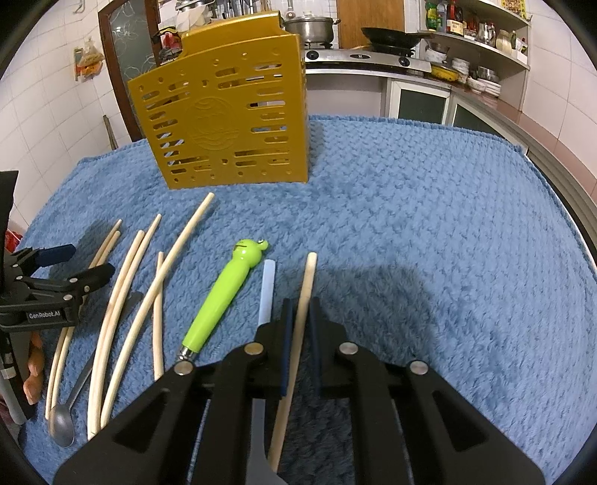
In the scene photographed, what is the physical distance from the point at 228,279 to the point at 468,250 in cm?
17.1

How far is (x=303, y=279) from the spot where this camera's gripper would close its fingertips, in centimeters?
1.8

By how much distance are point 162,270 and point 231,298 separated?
0.189ft

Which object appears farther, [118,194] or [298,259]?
[118,194]

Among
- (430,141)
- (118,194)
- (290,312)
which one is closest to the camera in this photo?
(290,312)

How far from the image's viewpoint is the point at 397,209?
0.172 metres

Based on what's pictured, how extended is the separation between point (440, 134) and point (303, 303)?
32.7 centimetres

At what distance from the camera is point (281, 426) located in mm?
84

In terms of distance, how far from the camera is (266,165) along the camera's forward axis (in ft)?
0.629

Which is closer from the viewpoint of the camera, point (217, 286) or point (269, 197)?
point (217, 286)

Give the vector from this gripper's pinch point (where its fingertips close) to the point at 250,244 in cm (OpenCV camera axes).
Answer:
(-3.1, -3.7, 1.1)

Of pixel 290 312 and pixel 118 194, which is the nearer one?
pixel 290 312

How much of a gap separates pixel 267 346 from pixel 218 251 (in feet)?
0.312

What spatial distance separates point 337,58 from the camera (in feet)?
2.443

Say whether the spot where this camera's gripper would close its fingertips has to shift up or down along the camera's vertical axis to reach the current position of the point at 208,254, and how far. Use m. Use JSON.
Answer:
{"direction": "up", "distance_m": 0.030}

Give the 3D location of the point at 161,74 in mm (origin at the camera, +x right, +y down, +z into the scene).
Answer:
(-110, -137, 120)

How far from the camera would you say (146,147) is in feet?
1.057

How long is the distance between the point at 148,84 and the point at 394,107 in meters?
1.030

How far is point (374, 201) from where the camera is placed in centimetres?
17.9

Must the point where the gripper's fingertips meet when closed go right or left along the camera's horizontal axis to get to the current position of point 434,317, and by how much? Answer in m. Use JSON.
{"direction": "right", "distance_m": 0.078}

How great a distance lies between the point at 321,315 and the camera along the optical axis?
101 millimetres

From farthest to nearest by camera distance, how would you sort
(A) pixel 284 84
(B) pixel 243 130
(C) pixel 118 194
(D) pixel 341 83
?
1. (D) pixel 341 83
2. (C) pixel 118 194
3. (B) pixel 243 130
4. (A) pixel 284 84

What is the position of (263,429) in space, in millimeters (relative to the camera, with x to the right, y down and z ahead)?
(-17, 89, 84)

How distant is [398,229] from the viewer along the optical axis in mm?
158

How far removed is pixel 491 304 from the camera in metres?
0.110

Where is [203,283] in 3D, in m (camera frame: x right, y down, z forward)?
(-0.062, 0.025, 0.139)

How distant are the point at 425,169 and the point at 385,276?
148 mm
